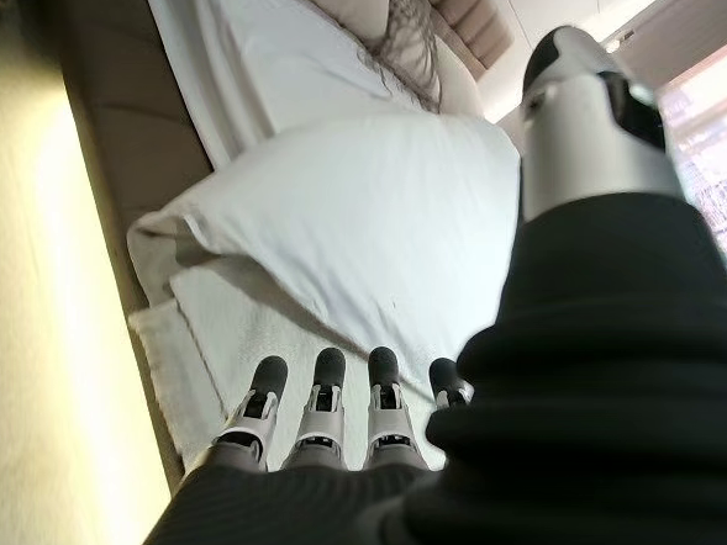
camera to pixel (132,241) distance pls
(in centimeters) About 50.4 centimeters.
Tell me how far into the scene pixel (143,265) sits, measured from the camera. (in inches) About 19.9 inches.
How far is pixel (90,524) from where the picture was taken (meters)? About 0.519 meters.
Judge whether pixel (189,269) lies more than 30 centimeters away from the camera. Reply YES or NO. YES.
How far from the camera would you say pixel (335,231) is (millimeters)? About 491 millimeters.
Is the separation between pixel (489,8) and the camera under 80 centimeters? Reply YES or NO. NO.
